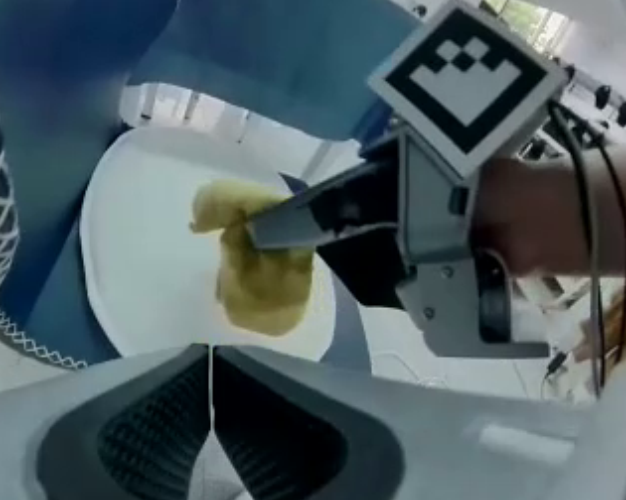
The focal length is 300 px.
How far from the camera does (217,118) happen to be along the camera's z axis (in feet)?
4.79

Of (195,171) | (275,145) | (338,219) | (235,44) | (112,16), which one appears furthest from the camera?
(275,145)

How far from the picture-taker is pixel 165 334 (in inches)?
9.56

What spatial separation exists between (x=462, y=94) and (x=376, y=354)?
1.00 meters

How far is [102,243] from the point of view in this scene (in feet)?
0.80

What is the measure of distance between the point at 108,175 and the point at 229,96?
0.35m

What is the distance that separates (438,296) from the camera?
6.05 inches

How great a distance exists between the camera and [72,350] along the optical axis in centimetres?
18.8

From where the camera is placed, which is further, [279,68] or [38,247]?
[279,68]

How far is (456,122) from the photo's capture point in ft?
0.39

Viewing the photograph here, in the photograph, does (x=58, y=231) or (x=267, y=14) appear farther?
(x=267, y=14)

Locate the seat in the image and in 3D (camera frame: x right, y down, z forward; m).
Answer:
(152, 276), at (-0.153, 0.030, 0.263)

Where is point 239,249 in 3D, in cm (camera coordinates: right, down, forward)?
(-5.1, 0.0, 21.0)

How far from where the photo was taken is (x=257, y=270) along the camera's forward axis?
0.689ft

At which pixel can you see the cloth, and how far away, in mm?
[259,264], 210 mm

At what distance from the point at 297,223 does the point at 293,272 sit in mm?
48

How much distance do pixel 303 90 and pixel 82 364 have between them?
59.5cm

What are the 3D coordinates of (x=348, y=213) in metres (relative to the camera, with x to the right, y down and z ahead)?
(0.019, -0.019, 0.164)

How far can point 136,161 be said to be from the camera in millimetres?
329
